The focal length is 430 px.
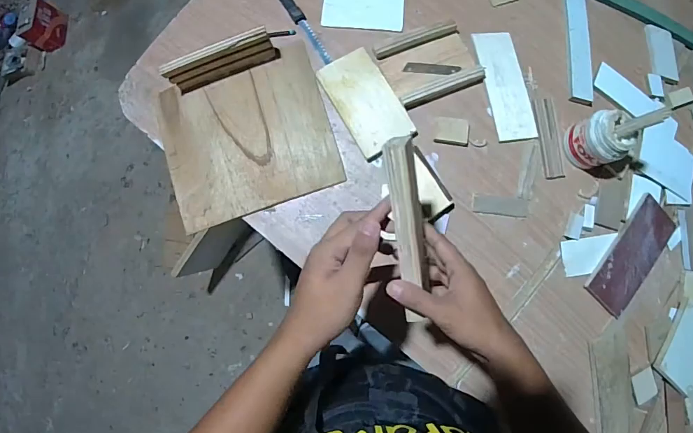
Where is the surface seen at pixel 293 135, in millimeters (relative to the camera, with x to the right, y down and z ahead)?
(-85, -132, 681)

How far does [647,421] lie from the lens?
2.074 feet

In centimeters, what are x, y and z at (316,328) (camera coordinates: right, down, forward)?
(-2.5, 9.5, 35.6)

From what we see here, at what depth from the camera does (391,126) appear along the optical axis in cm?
66.3

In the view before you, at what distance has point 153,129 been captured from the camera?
0.692 meters

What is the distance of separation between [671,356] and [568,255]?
0.964 feet

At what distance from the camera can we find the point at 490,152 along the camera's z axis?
2.203 ft

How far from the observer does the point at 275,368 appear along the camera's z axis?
0.352 metres

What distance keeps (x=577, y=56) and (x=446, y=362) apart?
588 millimetres

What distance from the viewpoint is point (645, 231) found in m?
0.630

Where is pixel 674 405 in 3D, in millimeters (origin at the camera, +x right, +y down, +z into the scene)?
(670, 356, 621)

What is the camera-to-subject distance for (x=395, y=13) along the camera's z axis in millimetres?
683

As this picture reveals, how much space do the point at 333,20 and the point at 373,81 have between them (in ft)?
0.456

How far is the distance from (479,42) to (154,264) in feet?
4.364

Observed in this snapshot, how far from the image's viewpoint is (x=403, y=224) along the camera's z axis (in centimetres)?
37.5

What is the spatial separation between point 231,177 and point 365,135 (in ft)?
0.729

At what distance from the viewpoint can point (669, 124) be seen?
645 mm

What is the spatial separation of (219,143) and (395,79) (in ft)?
0.994
